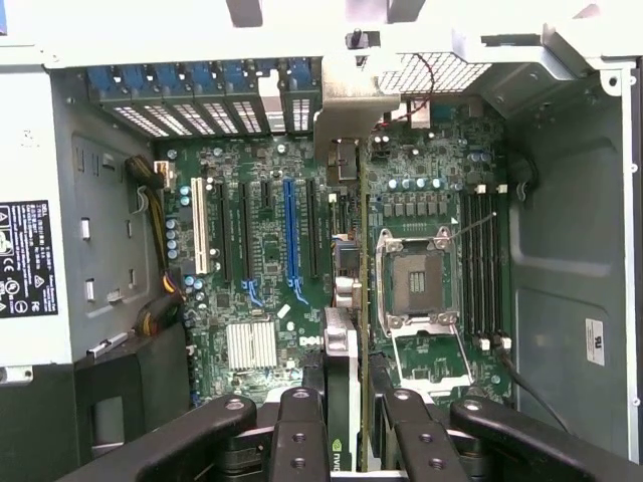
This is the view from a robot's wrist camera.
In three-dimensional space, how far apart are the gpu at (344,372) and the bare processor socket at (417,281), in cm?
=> Approximately 25.4 centimeters.
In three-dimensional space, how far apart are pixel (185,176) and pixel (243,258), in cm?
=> Approximately 9.3 centimeters.
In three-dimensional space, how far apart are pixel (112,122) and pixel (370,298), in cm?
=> Approximately 25.6 centimeters.
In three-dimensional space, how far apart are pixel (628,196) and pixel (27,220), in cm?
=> Approximately 34.2 centimeters.
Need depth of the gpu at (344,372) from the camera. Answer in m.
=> Approximately 0.132 meters.
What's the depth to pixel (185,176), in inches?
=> Approximately 14.2 inches.
